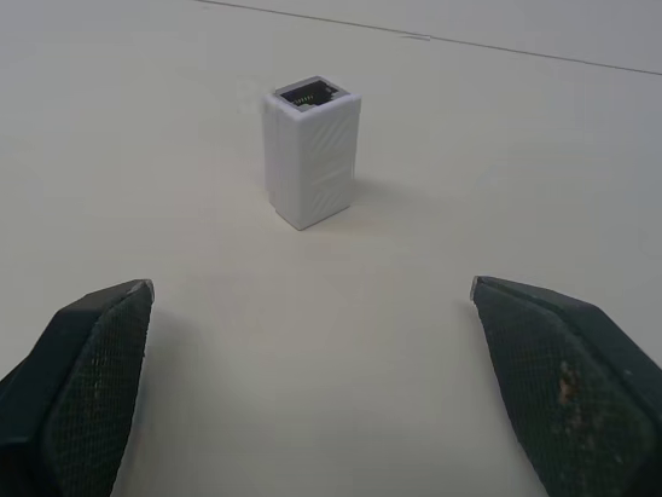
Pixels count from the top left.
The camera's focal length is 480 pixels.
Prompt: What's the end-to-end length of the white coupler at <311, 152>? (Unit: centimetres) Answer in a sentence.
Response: The longest side of the white coupler at <311, 152> is approximately 3.8 cm.

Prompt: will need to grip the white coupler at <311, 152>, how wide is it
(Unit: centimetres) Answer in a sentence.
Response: The breadth of the white coupler at <311, 152> is about 2.3 cm.

